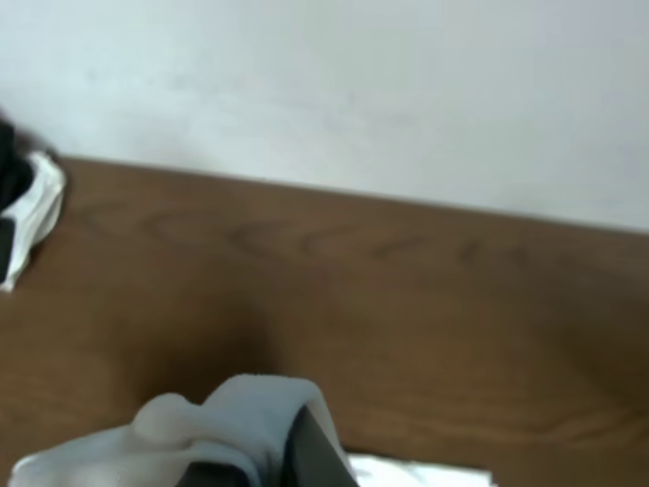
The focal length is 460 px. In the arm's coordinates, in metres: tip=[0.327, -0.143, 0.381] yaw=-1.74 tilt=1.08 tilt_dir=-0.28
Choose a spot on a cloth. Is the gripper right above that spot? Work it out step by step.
Cloth: at (209, 427)
Going straight down, the gripper lands: below the image
Gap right in the image ~ -0.013 m
Gap up in the image ~ -0.007 m, after correcting for the viewing angle (in raw pixels, the point is above the landing spot)
Image right, in the arm's axes = (cos(yaw), sin(yaw)) = (cos(-1.74), sin(-1.74)) = (-0.168, -0.986)
Image up, in the arm's axes = (-sin(yaw), cos(yaw)) = (0.986, -0.168)
Move = gap right * image right + gap up * image up = -0.013 * (-0.168, -0.986) + (-0.007) * (0.986, -0.168) = (-0.005, 0.014) m
Target = tip + move = (0.327, -0.143) + (-0.005, 0.014) = (0.322, -0.129) m
Length of the move = sqrt((-0.005)**2 + 0.014**2) = 0.015 m
Lined up (within 0.02 m)? 0.015 < 0.02, so yes
